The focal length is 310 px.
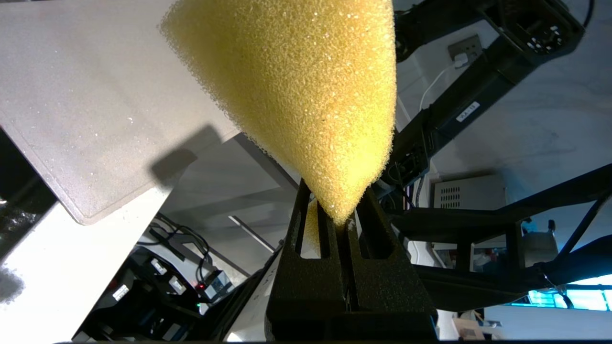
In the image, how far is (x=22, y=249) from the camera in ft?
1.02

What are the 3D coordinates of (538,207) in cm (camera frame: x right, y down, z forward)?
(20.2, 2.7, 26.5)

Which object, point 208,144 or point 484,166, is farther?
point 484,166

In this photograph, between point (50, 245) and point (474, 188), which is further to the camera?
point (474, 188)

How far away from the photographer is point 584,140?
1.06m

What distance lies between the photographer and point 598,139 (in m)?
1.04

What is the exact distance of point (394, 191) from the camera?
649 mm

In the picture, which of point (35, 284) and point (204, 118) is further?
point (204, 118)

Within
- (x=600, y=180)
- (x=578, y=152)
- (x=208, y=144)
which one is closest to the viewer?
(x=600, y=180)

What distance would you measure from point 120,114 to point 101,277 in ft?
0.69

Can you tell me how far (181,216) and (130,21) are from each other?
80.0cm

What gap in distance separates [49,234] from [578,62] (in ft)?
4.16

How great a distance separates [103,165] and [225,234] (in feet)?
2.64

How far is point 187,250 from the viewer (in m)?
1.10

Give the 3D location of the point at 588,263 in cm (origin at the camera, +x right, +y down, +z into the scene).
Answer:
(18.2, 5.6, 19.6)

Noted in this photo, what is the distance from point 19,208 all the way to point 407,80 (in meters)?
1.08

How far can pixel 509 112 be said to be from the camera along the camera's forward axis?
106.4cm

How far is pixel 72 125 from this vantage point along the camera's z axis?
369mm

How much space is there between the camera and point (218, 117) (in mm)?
553

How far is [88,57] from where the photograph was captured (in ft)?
1.30

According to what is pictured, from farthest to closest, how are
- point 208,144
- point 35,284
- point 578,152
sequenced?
point 578,152 > point 208,144 > point 35,284

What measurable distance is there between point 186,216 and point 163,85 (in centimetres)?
72.9

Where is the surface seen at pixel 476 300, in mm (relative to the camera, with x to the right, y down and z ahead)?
(139, 100, 247)
